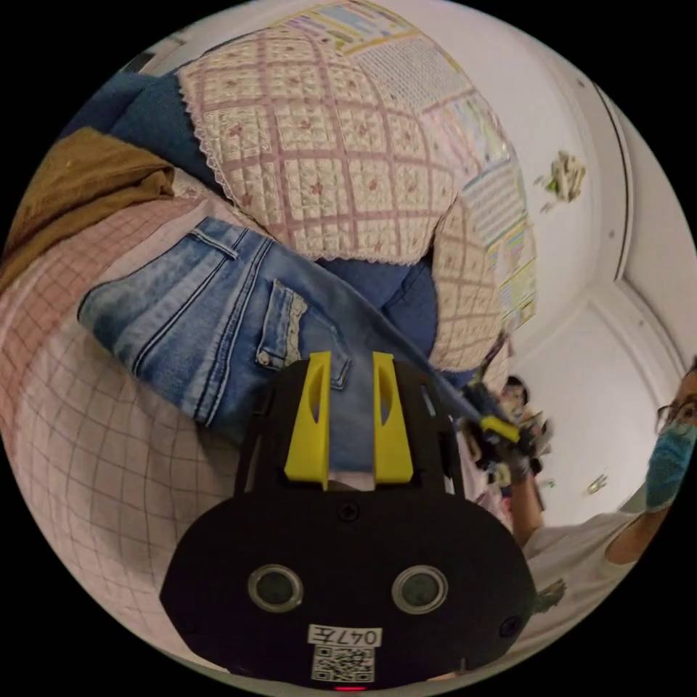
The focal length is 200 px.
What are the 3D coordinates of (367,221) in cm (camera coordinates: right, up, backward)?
(5.3, 41.4, -55.5)

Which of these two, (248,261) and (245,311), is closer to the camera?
(245,311)

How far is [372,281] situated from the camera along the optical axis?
717 millimetres

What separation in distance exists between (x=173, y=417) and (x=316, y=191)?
58.9cm

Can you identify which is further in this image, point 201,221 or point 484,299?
point 484,299

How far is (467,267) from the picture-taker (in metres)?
0.900

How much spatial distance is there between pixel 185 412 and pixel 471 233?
1.231 meters

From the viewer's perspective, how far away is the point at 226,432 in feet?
0.470

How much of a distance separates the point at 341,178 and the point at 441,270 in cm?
61.8

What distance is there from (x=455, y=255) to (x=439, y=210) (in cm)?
23.9

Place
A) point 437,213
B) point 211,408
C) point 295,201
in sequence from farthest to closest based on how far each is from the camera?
point 437,213 > point 295,201 > point 211,408

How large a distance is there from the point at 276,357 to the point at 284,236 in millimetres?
430

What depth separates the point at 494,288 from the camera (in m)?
1.098

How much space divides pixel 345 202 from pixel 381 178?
6.60 inches

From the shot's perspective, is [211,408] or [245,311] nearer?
[211,408]

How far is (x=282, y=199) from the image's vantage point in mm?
425

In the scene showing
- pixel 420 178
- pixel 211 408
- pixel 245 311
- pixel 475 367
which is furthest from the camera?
pixel 475 367

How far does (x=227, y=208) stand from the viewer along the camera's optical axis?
387 mm

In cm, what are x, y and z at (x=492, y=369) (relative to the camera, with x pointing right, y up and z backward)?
(140.5, -14.3, -173.9)

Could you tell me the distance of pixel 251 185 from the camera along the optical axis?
0.375 metres

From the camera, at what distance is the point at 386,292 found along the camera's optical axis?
80.3cm

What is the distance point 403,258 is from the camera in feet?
2.333

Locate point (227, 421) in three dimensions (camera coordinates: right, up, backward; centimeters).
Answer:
(-9.9, -5.3, -14.1)
